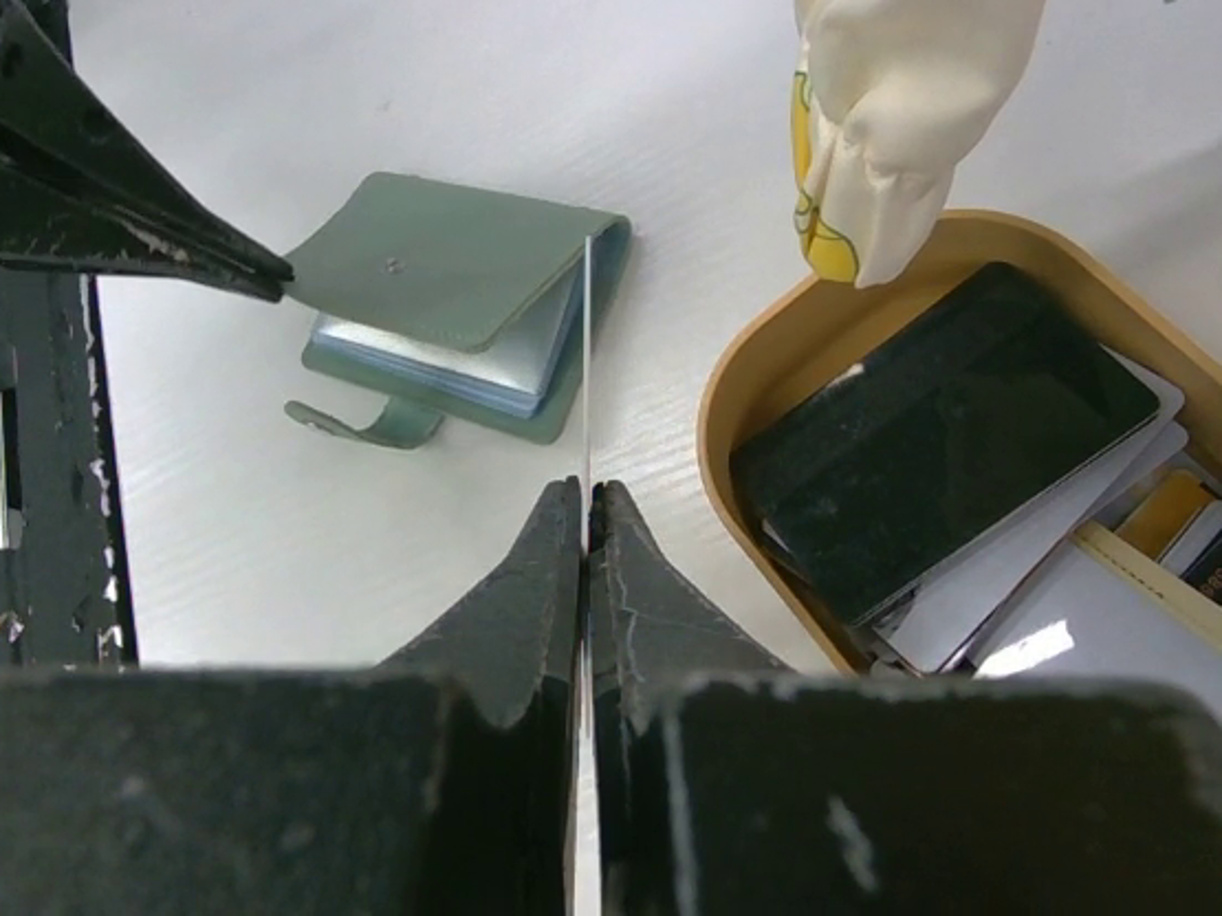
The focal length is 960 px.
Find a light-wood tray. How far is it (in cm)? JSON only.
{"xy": [824, 322], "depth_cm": 24.0}
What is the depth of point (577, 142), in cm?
32.7
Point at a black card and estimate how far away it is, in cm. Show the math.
Location: (987, 399)
Edge pixels: (874, 353), (998, 521)
Size in the image = √((998 − 874)² + (521 − 353)²) = 209 px
True size ≈ 5.1 cm
Distance from the camera = focal length × true size / size in the image = 960 × 5.1 / 209 = 23.4 cm
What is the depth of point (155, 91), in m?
0.42
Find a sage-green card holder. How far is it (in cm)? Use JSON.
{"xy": [434, 265], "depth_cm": 28.7}
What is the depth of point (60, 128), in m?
0.21
